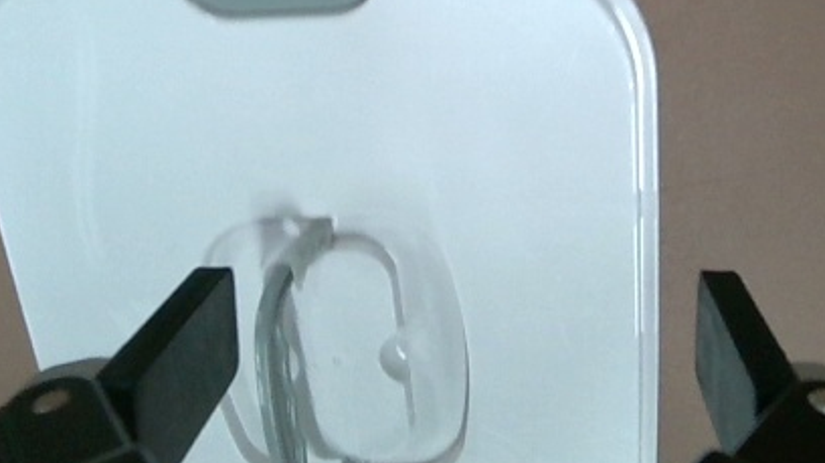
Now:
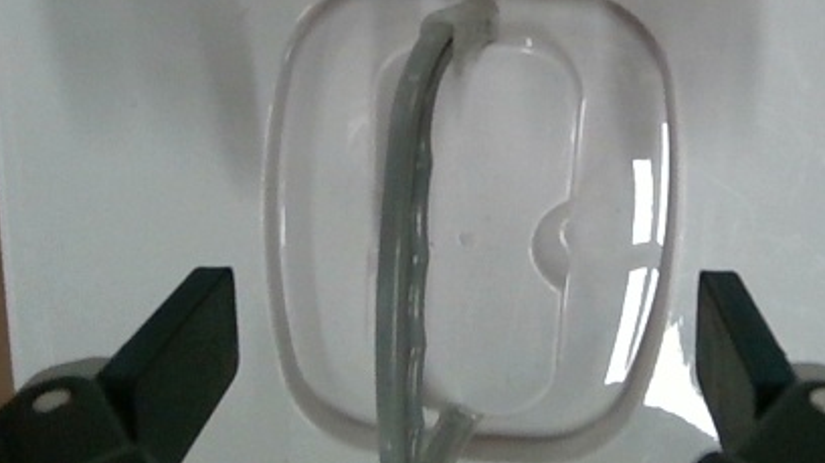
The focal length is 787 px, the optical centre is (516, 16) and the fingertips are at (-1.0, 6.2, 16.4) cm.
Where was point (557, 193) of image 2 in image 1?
[389, 329]
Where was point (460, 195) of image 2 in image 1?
[326, 336]
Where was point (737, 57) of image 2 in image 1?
[483, 245]
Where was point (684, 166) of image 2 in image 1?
[465, 309]
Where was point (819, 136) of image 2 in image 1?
[545, 285]
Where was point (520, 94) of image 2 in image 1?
[355, 277]
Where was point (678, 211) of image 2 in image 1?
[466, 334]
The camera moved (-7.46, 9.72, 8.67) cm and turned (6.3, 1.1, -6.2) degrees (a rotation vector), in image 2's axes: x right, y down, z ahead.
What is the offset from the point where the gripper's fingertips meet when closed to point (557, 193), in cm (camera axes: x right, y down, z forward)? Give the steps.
Same point in image 1: (389, 329)
Lens distortion: small
Corrected for the turn = (389, 329) rotated by (-6.3, -1.1, 6.2) degrees = (327, 418)
Disparity in x = 327 - 557 = -230 px
Pixels from centre = 327 - 516 = -189 px
Depth = (focal length * move right - pixels from centre * move ahead) / disparity = (787 * (-7.46) - (-189) * 8.67) / (-230) = (-5871.02 - (-1638.63)) / (-230) = -4232.39 / (-230) = 18.4 cm
Right of the camera = (x - centre x) * depth / focal length = (557 - 516) * 18.4 / 787 = 1.0 cm
Down from the camera = (y - centre y) * depth / focal length = (193 - 16) * 18.4 / 787 = 4.1 cm
Offset = (right, down, depth) - fingertips = (1.0, 4.1, 18.4) - (-1.0, 6.2, 16.4) = (2.0, -2.1, 2.0) cm
Between the fingers? no
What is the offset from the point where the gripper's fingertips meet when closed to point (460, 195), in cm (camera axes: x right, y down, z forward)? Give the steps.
Same point in image 1: (326, 336)
Lens distortion: small
Corrected for the turn = (326, 336) rotated by (-6.3, -1.1, 6.2) degrees = (259, 419)
Disparity in y = 419 - 195 = 224 px
Pixels from centre = 419 - 16 = 403 px
Depth = (focal length * move down - pixels from centre * move ahead) / disparity = (787 * 9.72 - 403 * 8.67) / 224 = (7649.64 - 3494.01) / 224 = 4155.63 / 224 = 18.6 cm
Right of the camera = (x - centre x) * depth / focal length = (460 - 516) * 18.6 / 787 = -1.3 cm
Down from the camera = (y - centre y) * depth / focal length = (195 - 16) * 18.6 / 787 = 4.2 cm
Offset = (right, down, depth) - fingertips = (-1.3, 4.2, 18.6) - (-1.0, 6.2, 16.4) = (-0.3, -2.0, 2.2) cm
Between the fingers? no
